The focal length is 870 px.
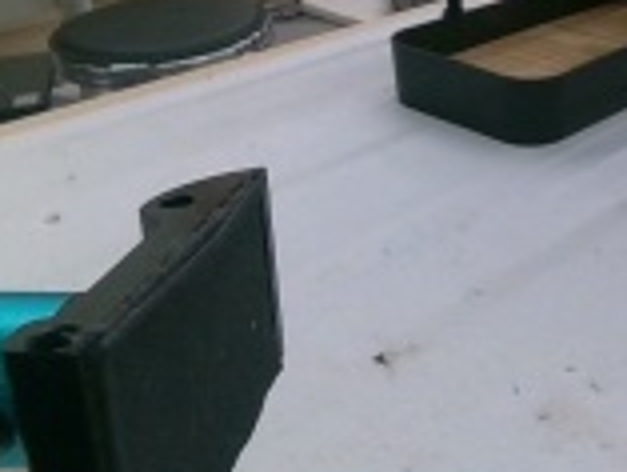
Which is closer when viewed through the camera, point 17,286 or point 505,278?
point 505,278

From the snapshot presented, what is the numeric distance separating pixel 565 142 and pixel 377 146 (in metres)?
0.08

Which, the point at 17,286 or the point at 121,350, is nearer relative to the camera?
the point at 121,350

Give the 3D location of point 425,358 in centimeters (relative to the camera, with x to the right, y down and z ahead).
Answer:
(3.2, 3.4, 24.4)

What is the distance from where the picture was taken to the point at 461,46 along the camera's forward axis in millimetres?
433

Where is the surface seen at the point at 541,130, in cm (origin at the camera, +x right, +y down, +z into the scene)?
(9.4, -4.4, 34.9)

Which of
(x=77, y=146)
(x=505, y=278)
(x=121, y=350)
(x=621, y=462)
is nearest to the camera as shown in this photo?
(x=121, y=350)

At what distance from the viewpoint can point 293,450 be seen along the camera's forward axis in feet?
0.72

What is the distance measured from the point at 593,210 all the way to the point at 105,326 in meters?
0.26

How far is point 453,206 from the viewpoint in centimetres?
31.8

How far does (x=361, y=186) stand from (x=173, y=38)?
102.3 cm

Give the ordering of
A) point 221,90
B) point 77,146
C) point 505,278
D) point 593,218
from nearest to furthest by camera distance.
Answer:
1. point 505,278
2. point 593,218
3. point 77,146
4. point 221,90

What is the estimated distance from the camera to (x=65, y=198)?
0.36 m

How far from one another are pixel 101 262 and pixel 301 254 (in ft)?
0.21

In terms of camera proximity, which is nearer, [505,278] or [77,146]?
[505,278]

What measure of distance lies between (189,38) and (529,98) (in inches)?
39.90

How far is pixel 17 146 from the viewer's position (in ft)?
1.35

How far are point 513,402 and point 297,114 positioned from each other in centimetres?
22.1

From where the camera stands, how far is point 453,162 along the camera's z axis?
34.9cm

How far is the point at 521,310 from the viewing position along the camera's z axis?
25.7cm

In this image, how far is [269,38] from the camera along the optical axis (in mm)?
1379

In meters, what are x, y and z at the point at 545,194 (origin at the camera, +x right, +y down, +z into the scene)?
(0.087, -0.015, 0.317)

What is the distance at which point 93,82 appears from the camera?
1298 mm
